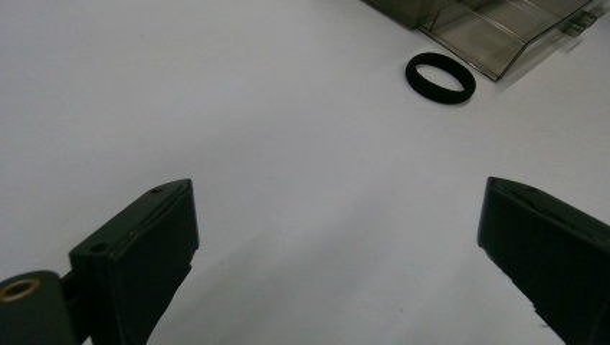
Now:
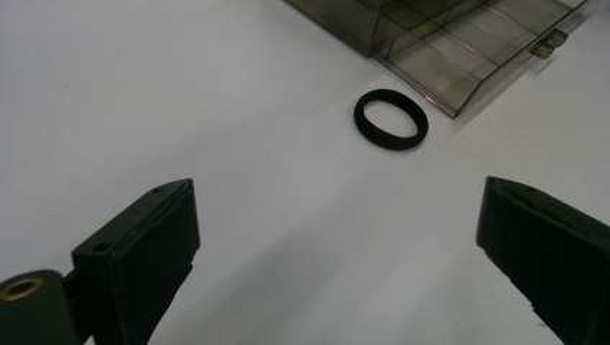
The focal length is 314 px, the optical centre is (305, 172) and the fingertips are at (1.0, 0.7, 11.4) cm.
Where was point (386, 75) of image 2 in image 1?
[430, 45]
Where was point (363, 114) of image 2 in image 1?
[415, 70]
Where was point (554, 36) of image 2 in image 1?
[584, 17]
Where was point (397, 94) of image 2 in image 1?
[445, 57]
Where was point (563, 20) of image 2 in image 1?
[589, 5]
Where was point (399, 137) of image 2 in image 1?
[450, 90]
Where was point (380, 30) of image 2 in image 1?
[426, 5]
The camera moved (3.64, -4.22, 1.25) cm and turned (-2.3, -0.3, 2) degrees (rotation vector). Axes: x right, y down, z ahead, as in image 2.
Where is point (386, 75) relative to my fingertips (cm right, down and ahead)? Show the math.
Same point in image 1: (430, 45)
Lens distortion: small
Without the rotation = (430, 45) rotated by (2.3, 0.3, -2) degrees = (429, 25)
Shift in y = 25 - 75 = -50 px
Pixels from centre = 25 - 172 = -147 px
Depth = (focal length * move down - pixels from centre * move ahead) / shift = (314 * (-4.22) - (-147) * 1.25) / (-50) = (-1325.08 - (-183.75)) / (-50) = -1141.33 / (-50) = 22.8 cm
Right of the camera = (x - centre x) * depth / focal length = (386 - 305) * 22.8 / 314 = 5.9 cm
Down from the camera = (y - centre y) * depth / focal length = (75 - 172) * 22.8 / 314 = -7.0 cm
From the fingertips = (right, down, depth) - fingertips = (5.9, -7.0, 22.8) - (1.0, 0.7, 11.4) = (4.9, -7.7, 11.4) cm
If I closed now, would that point be between the fingertips? no
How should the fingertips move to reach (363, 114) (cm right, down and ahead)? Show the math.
Same point in image 1: (415, 70)
Lens distortion: small
Without the rotation = (415, 70) rotated by (2.3, 0.3, -2) degrees = (415, 52)
Shift in y = 52 - 114 = -62 px
Pixels from centre = 52 - 172 = -120 px
Depth = (focal length * move down - pixels from centre * move ahead) / shift = (314 * (-4.22) - (-120) * 1.25) / (-62) = (-1325.08 - (-150)) / (-62) = -1175.08 / (-62) = 19.0 cm
Right of the camera = (x - centre x) * depth / focal length = (363 - 305) * 19.0 / 314 = 3.5 cm
Down from the camera = (y - centre y) * depth / focal length = (114 - 172) * 19.0 / 314 = -3.5 cm
From the fingertips = (right, down, depth) - fingertips = (3.5, -3.5, 19.0) - (1.0, 0.7, 11.4) = (2.5, -4.2, 7.6) cm
If I closed now, would that point be between the fingertips? no
